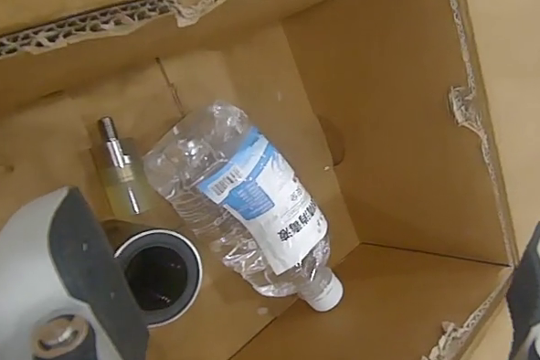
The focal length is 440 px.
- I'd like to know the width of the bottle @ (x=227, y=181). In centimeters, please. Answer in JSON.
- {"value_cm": 7.8}
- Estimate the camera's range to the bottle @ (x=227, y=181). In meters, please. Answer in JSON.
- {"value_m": 0.264}
